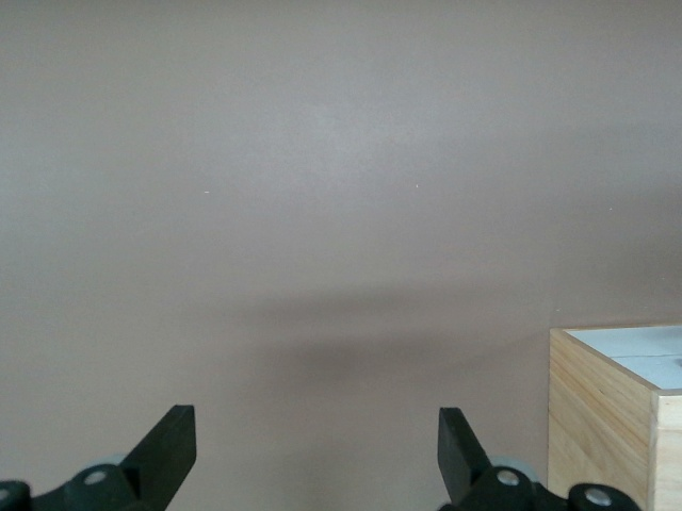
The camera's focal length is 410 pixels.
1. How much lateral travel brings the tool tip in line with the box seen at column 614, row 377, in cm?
right by 28.6 cm
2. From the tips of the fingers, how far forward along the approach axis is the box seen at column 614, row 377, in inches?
9.8 in
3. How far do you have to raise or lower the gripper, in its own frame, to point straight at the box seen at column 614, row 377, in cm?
down by 8.0 cm
